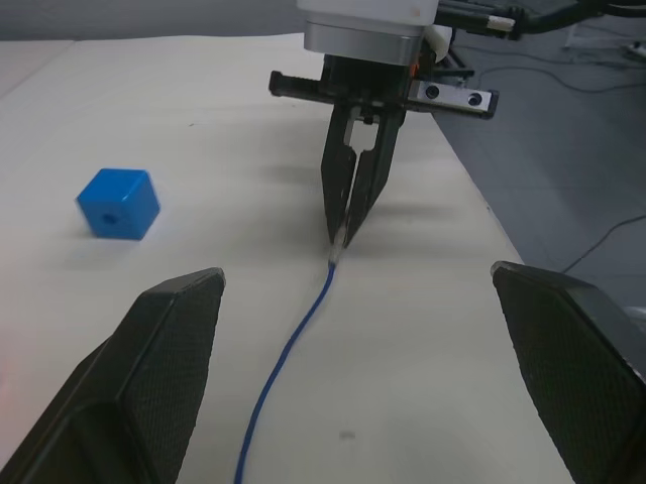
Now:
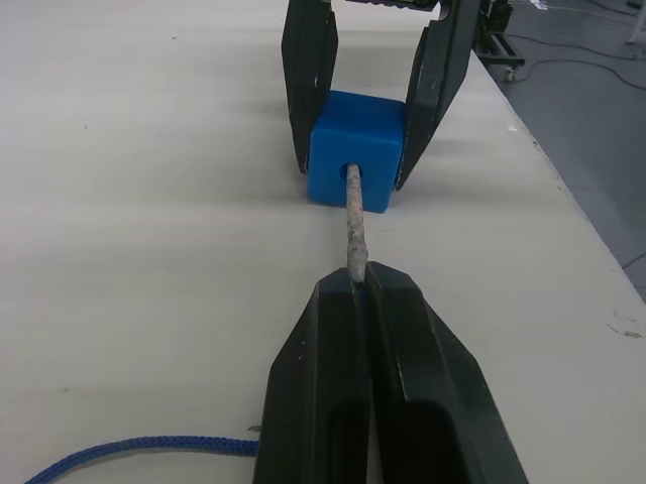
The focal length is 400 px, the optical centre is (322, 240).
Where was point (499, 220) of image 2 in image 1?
[465, 276]
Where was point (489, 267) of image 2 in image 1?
[462, 312]
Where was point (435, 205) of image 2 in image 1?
[421, 268]
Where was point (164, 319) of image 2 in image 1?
[261, 372]
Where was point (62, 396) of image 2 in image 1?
[212, 430]
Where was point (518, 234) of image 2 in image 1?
[478, 285]
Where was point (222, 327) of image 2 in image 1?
[301, 373]
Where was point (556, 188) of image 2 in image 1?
[502, 245]
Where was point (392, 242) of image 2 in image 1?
[397, 301]
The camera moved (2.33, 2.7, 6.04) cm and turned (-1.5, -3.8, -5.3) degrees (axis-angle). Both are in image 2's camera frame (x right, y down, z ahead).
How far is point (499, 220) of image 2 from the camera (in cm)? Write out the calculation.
In image 1: (465, 276)
Lens distortion: small
Corrected for the turn = (465, 276) rotated by (1.5, 3.8, 5.3) degrees = (492, 281)
Shift in y = 281 - 220 = 61 px
Pixels from centre = 281 - 240 = 41 px
Depth = (focal length * move down - pixels from centre * move ahead) / shift = (400 * 2.7 - 41 * 6.04) / 61 = (1080 - 247.64) / 61 = 832.36 / 61 = 13.6 cm
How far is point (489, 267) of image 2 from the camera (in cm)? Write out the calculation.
In image 1: (462, 312)
Lens distortion: small
Corrected for the turn = (462, 312) rotated by (1.5, 3.8, 5.3) degrees = (485, 317)
Shift in y = 317 - 267 = 50 px
Pixels from centre = 317 - 240 = 77 px
Depth = (focal length * move down - pixels from centre * move ahead) / shift = (400 * 2.7 - 77 * 6.04) / 50 = (1080 - 465.08) / 50 = 614.92 / 50 = 12.3 cm
